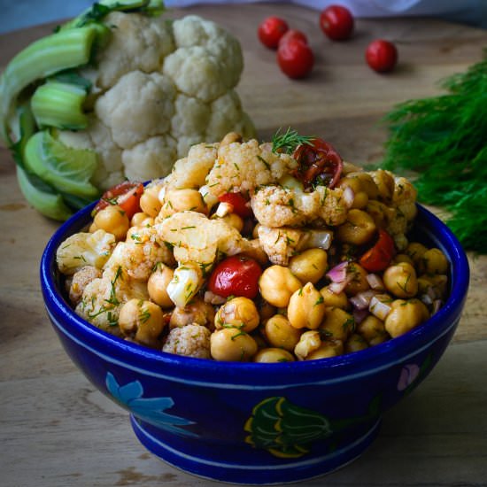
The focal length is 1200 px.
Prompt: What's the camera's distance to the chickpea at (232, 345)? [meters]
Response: about 0.361 m

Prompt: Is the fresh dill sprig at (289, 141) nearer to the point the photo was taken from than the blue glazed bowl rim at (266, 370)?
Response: no

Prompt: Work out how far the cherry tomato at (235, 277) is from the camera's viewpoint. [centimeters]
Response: about 37.8 cm

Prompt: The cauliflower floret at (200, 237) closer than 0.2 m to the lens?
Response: no

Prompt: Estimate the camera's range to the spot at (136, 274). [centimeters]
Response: about 39.4 cm

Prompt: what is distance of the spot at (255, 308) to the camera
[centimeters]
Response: about 37.7 cm

